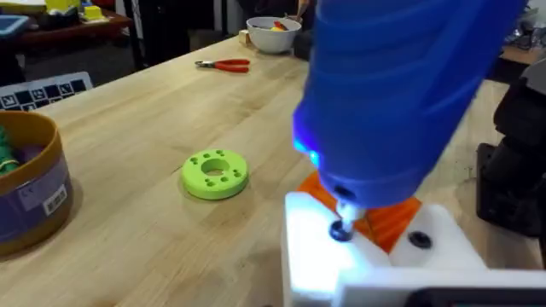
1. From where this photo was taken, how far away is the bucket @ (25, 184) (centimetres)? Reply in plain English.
The distance from the camera to the bucket @ (25, 184) is 28.3 centimetres.
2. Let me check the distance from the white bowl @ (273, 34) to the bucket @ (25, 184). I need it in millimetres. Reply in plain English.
As the crow flies, the white bowl @ (273, 34) to the bucket @ (25, 184) is 672 millimetres.
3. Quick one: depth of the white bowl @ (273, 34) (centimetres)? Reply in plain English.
Seen from the camera, the white bowl @ (273, 34) lies at a depth of 81.2 centimetres.
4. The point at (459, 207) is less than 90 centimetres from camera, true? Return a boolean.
True
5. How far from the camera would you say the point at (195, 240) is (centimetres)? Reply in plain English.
The point at (195, 240) lies at roughly 34.7 centimetres from the camera.
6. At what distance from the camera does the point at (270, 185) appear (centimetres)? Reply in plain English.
The point at (270, 185) has a depth from the camera of 42.8 centimetres.
